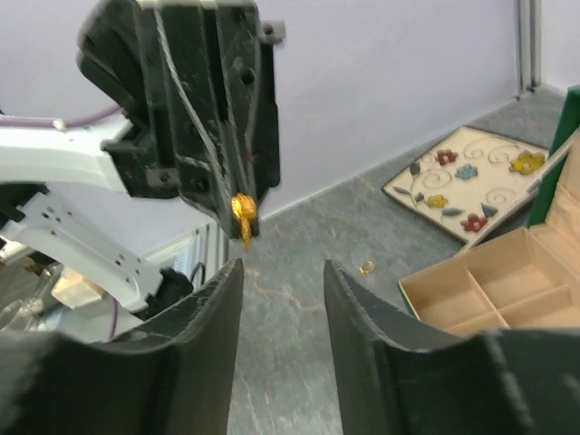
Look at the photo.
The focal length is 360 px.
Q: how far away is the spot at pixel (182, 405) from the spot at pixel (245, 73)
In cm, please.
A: 15.3 cm
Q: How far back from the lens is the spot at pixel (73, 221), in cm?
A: 45.4 cm
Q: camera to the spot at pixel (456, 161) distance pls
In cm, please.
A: 62.4 cm
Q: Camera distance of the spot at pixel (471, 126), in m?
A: 0.659 m
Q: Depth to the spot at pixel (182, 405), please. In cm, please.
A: 6.1 cm
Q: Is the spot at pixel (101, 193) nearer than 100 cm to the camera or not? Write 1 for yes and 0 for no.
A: 1
